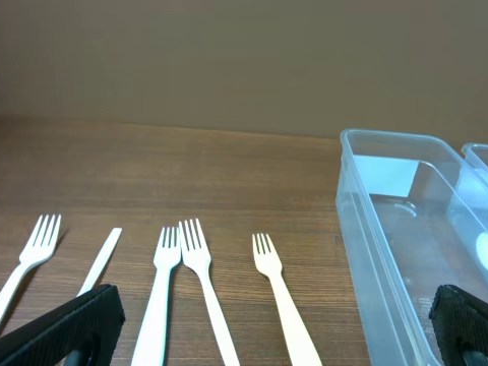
**Question:** How far left or right should I steer the arm to line up with the white plastic fork seen at x=37, y=254?
**Answer:** left 23.9 centimeters

**Question:** How far in front of the end effector tip, along its axis, is the white plastic fork seen at x=37, y=254?
**Answer:** 18.7 centimeters

**Question:** Along the gripper's axis, how far is the container seen at x=434, y=230 ahead of the jaws?
**Answer:** 27.4 centimeters

**Question:** Is it a move to the right to line the TCP up with the container seen at x=434, y=230? Return a boolean.
**Answer:** true

